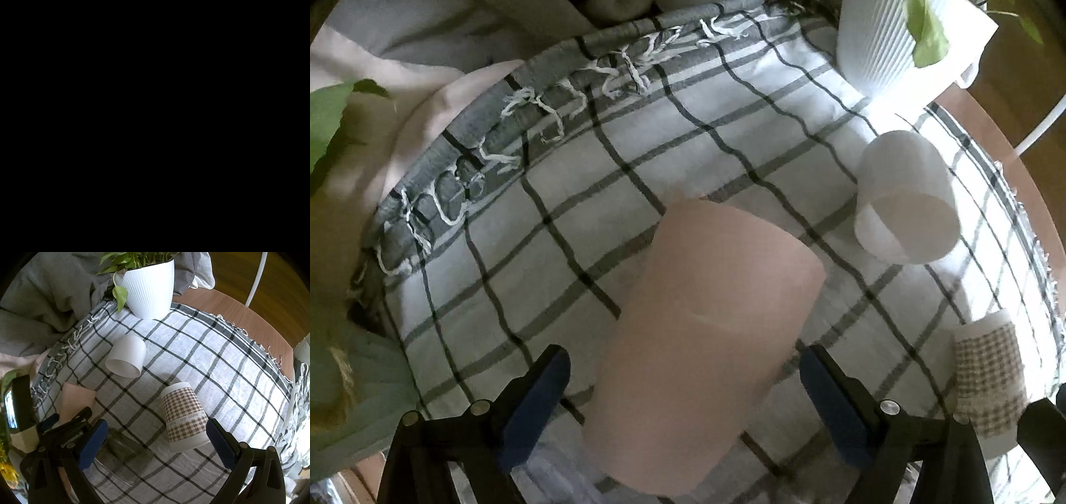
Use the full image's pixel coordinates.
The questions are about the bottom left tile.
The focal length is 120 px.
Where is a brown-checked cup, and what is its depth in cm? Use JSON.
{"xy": [184, 416], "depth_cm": 14.7}
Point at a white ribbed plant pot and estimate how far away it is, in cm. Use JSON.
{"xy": [149, 286], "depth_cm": 17.5}
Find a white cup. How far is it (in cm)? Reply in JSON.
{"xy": [127, 356], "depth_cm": 18.2}
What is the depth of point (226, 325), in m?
0.24
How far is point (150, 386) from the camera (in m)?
0.23
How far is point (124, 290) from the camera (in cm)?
15.7
